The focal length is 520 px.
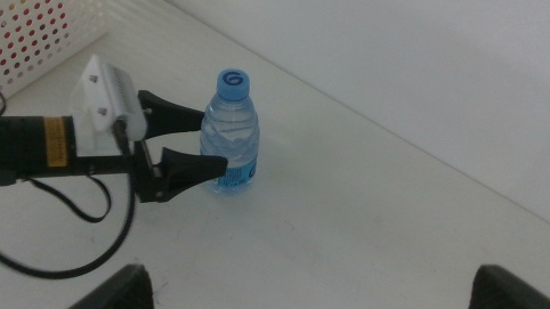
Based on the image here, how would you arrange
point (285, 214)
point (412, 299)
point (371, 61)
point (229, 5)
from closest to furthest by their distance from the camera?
point (412, 299), point (285, 214), point (371, 61), point (229, 5)

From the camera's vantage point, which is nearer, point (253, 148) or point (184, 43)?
point (253, 148)

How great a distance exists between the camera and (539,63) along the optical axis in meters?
0.528

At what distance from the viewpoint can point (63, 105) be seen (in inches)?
26.24

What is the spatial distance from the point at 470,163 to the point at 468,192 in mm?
38

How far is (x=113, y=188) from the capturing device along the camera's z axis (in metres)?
0.604

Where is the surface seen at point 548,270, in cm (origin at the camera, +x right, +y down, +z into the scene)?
(32.4, 13.8, 60.8)

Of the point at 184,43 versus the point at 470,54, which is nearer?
the point at 470,54

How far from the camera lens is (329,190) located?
64.1 cm

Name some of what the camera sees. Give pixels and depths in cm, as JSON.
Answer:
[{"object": "bottle", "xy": [232, 132], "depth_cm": 53.2}]

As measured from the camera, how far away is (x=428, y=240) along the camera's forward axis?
61.6 centimetres

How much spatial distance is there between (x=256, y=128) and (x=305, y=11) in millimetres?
213

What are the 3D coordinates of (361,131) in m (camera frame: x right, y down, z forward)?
(0.119, -0.031, 0.709)

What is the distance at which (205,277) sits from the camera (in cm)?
55.3

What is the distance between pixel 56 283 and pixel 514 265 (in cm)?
51.3

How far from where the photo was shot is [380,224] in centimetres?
62.1

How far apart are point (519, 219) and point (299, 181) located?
28.3cm

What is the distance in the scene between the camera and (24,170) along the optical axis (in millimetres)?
441
